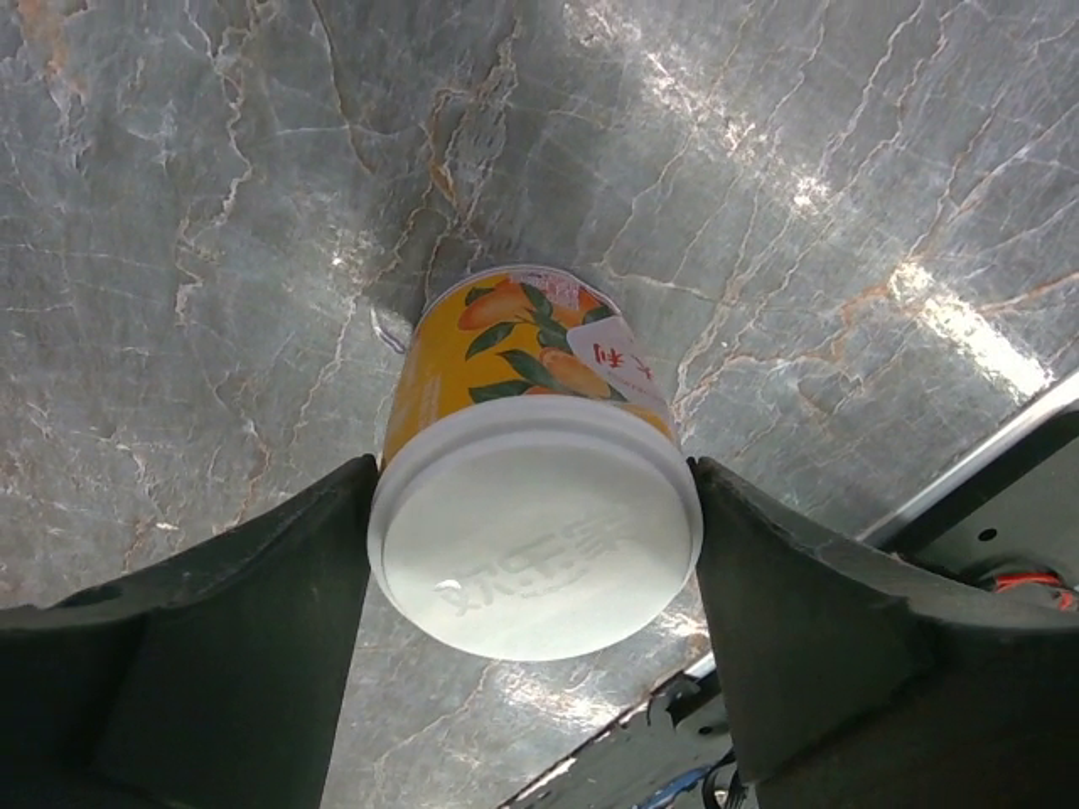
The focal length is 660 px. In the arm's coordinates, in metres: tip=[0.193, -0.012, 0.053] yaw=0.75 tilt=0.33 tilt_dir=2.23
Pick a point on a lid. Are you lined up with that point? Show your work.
Lid: pixel (533, 531)
Where the gripper would land: (531, 480)
Error right in the picture ≈ -0.001 m
Error up in the picture ≈ 0.011 m, ignoring height (the point only appears below the landing spot because of the viewpoint)
Picture right, in the arm's axes = (cos(yaw), sin(yaw)) = (cos(0.75), sin(0.75)) = (0.732, 0.682)
Picture up, in the arm's axes = (-sin(yaw), cos(yaw)) = (-0.682, 0.732)
Move = error right · picture right + error up · picture up = -0.001 · (0.732, 0.682) + 0.011 · (-0.682, 0.732) = (-0.008, 0.007) m
Goal = tip + move = (0.193, -0.012) + (-0.008, 0.007) = (0.185, -0.005) m
Distance to move = √((-0.008)² + 0.007²) = 0.011 m
Lined up (within 0.02 m)? 0.011 < 0.02, so yes
